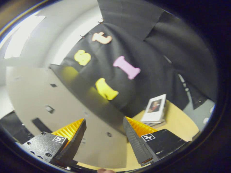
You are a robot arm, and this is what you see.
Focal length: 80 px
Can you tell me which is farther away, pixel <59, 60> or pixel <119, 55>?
Pixel <59, 60>.
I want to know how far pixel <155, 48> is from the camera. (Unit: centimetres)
About 80.9 centimetres.
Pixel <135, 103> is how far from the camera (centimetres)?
About 101.1 centimetres.
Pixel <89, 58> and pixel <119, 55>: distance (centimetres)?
About 40.8 centimetres.
